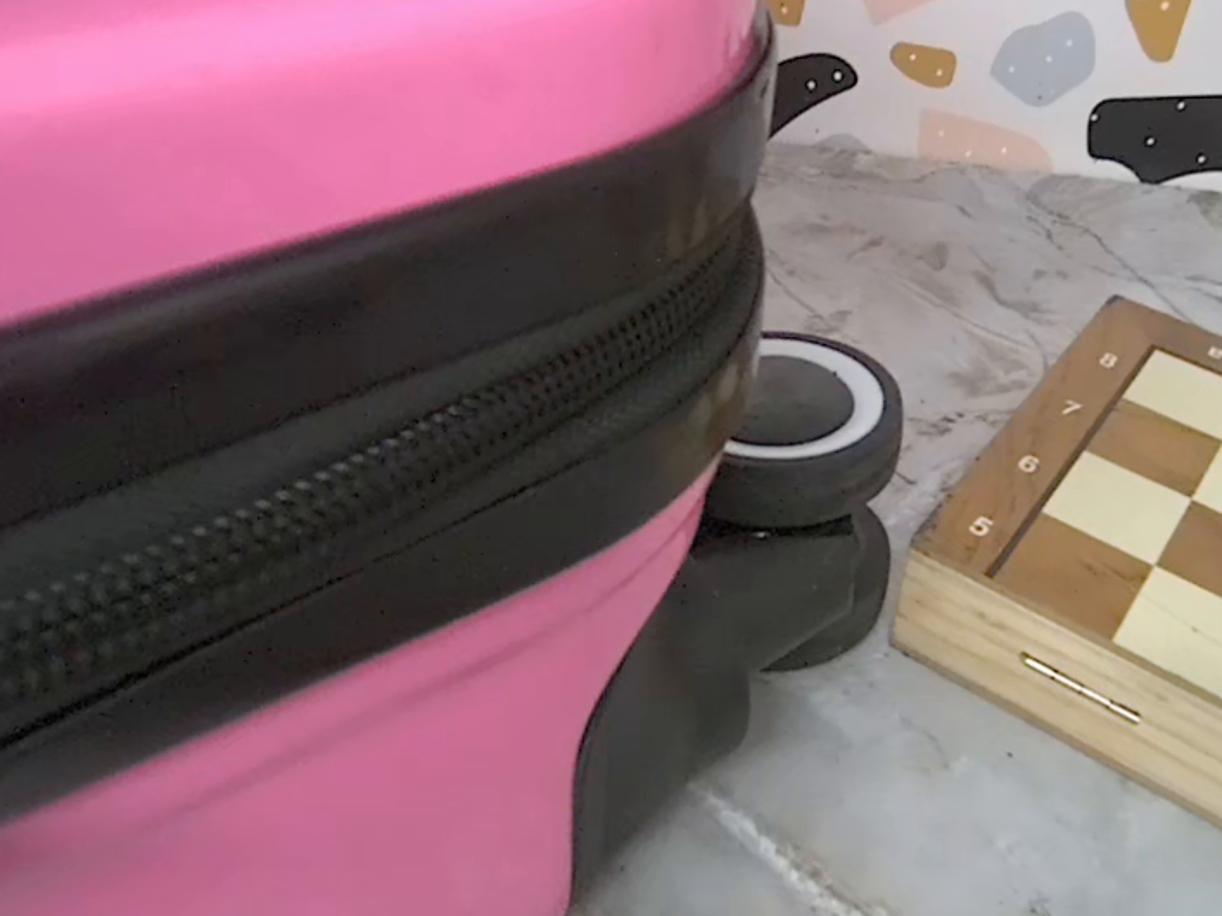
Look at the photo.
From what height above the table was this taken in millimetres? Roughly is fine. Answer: It's 188 millimetres up.
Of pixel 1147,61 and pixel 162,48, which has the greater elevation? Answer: It's pixel 162,48.
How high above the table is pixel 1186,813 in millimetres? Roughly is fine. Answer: It's 0 millimetres up.
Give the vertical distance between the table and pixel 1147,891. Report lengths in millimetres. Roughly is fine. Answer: It's 0 millimetres up.
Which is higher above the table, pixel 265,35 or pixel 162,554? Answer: Pixel 265,35 is higher.
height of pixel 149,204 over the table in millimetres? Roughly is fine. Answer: Its height is 143 millimetres.
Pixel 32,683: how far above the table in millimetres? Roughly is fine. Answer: Its height is 115 millimetres.
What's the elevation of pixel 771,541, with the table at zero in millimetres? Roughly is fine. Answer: It's 39 millimetres up.
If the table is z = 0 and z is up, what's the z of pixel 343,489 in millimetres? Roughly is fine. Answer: It's 117 millimetres up.
